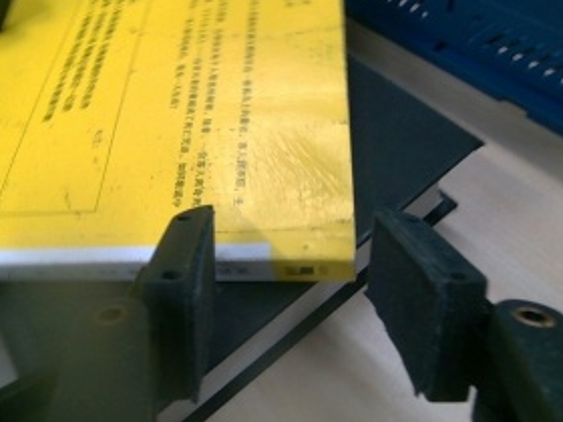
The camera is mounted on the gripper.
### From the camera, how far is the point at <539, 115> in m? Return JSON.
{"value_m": 0.174}

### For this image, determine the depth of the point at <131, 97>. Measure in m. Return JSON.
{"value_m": 0.142}

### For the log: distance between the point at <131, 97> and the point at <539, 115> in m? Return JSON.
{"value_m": 0.152}

